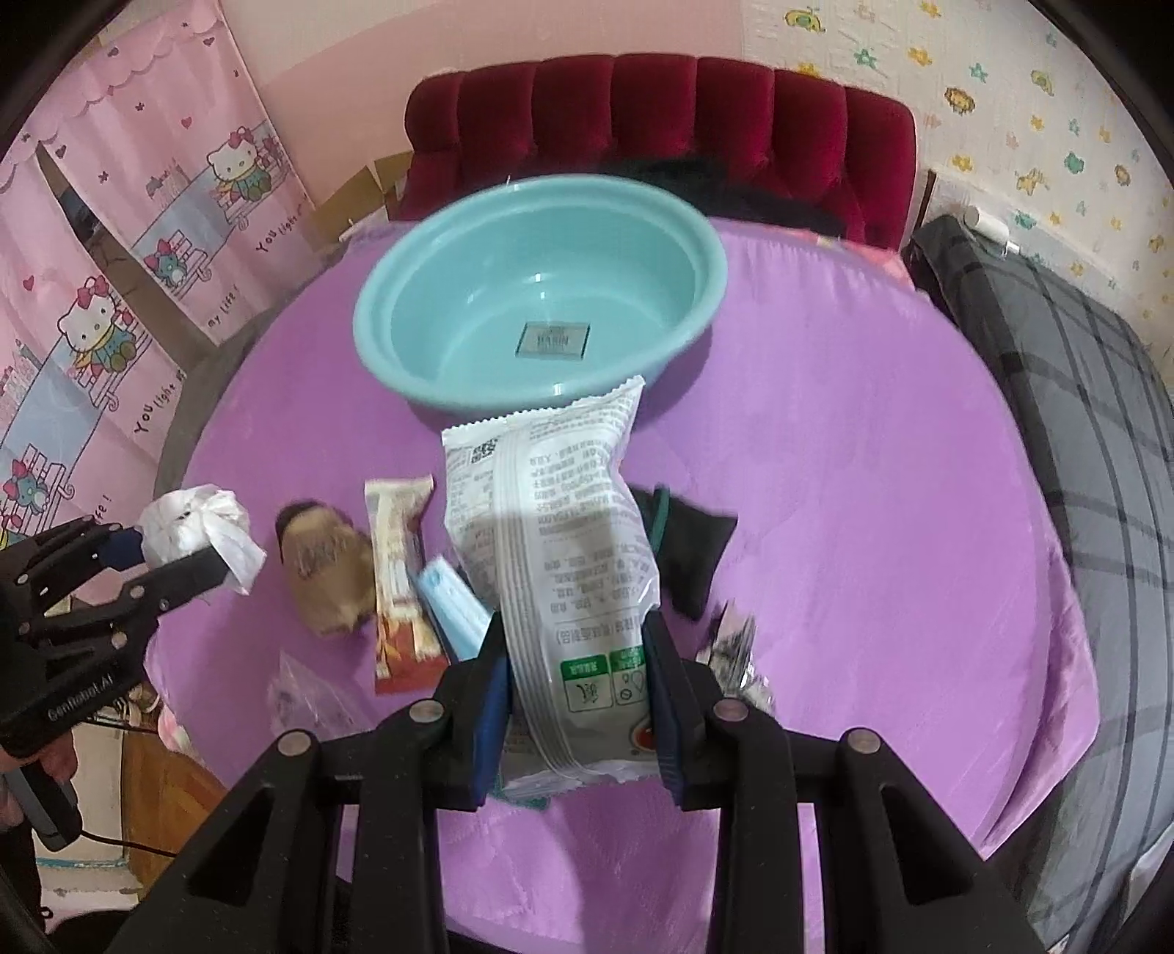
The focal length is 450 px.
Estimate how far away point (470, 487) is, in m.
0.127
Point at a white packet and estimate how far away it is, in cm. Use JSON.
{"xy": [544, 525], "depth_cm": 11.0}
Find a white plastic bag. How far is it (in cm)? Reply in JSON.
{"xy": [202, 514], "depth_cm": 14.4}
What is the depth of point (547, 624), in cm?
10.1
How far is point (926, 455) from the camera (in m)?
0.273
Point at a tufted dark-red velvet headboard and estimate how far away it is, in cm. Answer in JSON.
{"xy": [825, 160], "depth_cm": 65.3}
